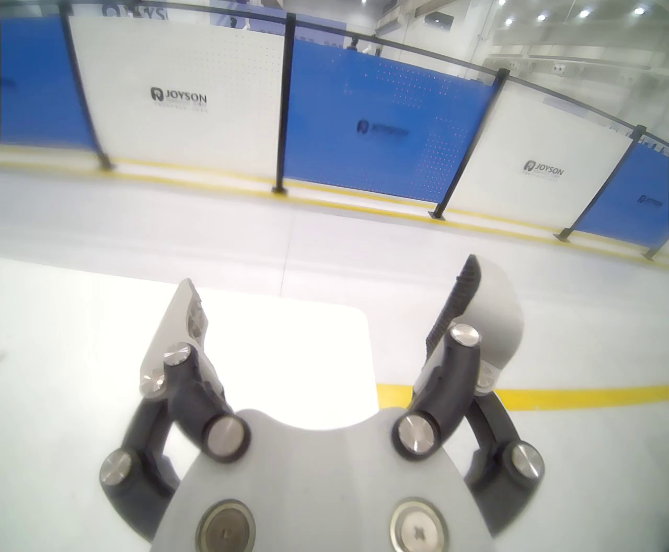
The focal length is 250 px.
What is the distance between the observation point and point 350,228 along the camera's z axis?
1.864 m

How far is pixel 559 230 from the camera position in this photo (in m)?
2.474

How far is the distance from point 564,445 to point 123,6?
130.03 inches

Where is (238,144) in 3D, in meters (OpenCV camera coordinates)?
(-0.731, -0.951, 1.948)

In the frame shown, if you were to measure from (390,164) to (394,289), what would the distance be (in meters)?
1.126

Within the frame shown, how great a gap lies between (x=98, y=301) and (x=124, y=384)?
0.175 metres

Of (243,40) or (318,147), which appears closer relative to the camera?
(243,40)

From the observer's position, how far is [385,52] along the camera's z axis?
1.593 m

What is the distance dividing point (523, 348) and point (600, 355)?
553mm

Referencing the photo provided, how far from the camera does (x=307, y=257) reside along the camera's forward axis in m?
1.562

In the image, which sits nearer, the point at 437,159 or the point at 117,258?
the point at 117,258

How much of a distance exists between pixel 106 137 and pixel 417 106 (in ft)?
7.955

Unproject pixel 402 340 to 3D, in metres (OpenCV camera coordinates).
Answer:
(0.350, 0.367, 1.229)

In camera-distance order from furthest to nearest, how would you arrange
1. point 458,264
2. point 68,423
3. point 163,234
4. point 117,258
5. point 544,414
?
point 458,264, point 163,234, point 117,258, point 544,414, point 68,423

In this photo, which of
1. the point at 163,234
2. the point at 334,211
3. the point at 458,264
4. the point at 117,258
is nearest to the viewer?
the point at 117,258

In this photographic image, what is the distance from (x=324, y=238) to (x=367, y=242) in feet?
0.997

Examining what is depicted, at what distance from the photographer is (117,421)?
0.295m

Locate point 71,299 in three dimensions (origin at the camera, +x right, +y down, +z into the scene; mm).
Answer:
(-447, 59, 406)

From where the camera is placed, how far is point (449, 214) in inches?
91.69

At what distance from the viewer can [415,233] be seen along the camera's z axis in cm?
195.8

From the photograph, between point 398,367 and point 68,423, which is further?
point 398,367

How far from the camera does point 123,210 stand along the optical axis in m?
1.610

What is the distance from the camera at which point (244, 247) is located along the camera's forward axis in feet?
5.042
